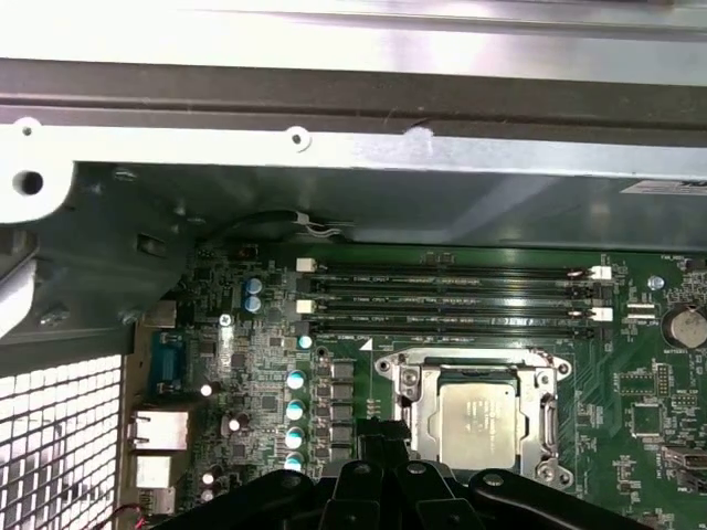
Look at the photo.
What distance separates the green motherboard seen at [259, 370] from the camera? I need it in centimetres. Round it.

22 cm.

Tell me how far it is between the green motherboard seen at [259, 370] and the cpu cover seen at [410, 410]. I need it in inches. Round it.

3 in.

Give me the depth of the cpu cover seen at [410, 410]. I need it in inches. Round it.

9 in.

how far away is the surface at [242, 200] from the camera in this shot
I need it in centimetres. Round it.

16 cm.

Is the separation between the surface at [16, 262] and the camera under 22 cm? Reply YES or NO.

YES.

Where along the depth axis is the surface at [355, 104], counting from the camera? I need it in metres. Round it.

0.08 m.

